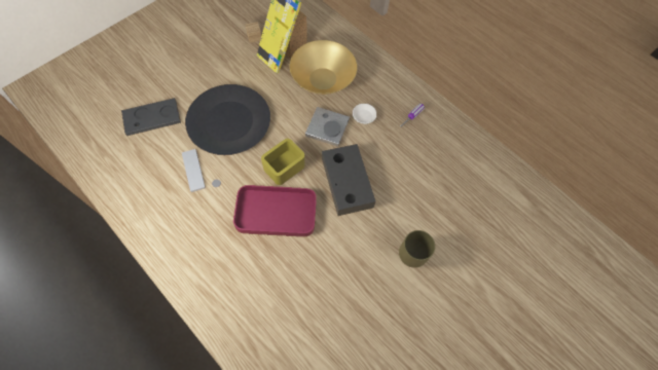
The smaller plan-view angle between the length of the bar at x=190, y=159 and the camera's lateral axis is 71 degrees.
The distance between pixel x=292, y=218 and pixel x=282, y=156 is 14.6 cm.
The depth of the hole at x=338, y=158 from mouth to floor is 3.0 cm.
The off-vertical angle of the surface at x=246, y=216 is 90 degrees.
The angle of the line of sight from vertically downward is 25 degrees.
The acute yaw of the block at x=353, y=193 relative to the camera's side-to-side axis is 76 degrees.
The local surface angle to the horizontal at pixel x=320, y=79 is 0 degrees.
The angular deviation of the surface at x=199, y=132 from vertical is 74 degrees.
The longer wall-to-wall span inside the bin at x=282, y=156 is 6.6 cm.
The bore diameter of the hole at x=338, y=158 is 2.4 cm.
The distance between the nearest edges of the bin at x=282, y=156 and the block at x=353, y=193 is 3.9 cm.
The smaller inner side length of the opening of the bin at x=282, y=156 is 4.8 cm.
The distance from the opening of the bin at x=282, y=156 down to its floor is 4.1 cm.
